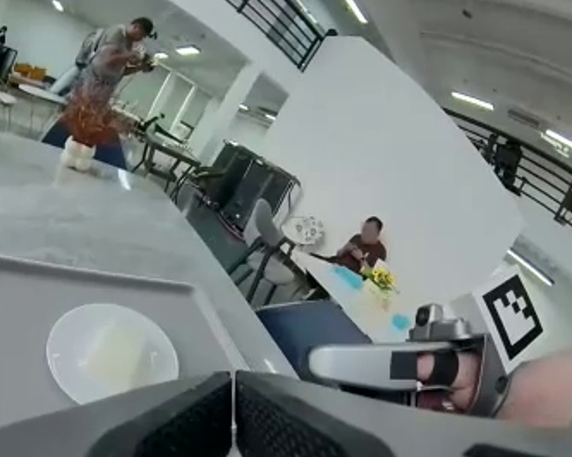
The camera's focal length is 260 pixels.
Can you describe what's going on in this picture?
This is a tilted view of a bright indoor space with white walls, tables, chairs and black railings, seen from above a gripper. A white dish sits on a pale tray in the foreground. One person stands in the upper left, and another sits at a table with yellow flowers further back.

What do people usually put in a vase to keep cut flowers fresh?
Water

distance camera pixel (88, 98)
The distance between the camera and pixel (88, 98) comes out to 0.533 m.

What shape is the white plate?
Round

Find the distance between the plate seen at (112, 356) and the camera.
The plate seen at (112, 356) appears at a camera distance of 0.237 m.

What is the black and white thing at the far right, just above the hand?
A square printed marker

